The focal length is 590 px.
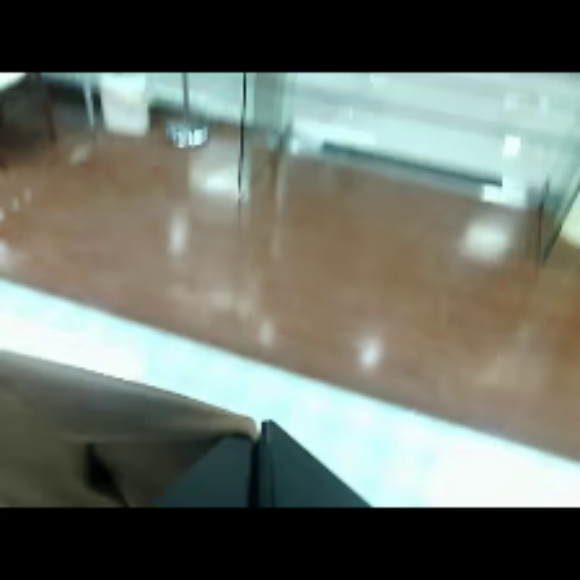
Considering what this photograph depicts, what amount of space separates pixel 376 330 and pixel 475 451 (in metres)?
0.276

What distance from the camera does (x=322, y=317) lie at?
107.3 cm

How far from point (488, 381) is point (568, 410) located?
12.5cm

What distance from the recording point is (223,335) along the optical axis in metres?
1.023

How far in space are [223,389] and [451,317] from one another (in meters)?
0.458

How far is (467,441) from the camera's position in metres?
0.886

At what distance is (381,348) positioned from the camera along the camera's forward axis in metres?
1.022

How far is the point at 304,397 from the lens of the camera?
93.1 centimetres

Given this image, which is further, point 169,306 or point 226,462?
point 169,306

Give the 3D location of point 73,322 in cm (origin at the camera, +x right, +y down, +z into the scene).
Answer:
(-30.7, 0.0, 102.4)

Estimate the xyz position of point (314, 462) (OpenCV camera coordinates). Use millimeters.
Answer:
(17, 37, 158)

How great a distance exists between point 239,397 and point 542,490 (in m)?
0.450

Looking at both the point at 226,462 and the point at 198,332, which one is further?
the point at 198,332

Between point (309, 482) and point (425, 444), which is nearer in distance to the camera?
point (309, 482)

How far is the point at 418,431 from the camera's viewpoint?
2.933 ft

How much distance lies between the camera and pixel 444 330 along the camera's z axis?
1067 millimetres

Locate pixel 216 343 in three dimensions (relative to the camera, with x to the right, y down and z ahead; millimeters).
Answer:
(-61, 36, 1009)

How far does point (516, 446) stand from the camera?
2.903 feet

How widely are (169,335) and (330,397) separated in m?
0.292

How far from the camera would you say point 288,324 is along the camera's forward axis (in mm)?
1053

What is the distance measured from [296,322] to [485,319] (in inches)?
13.89
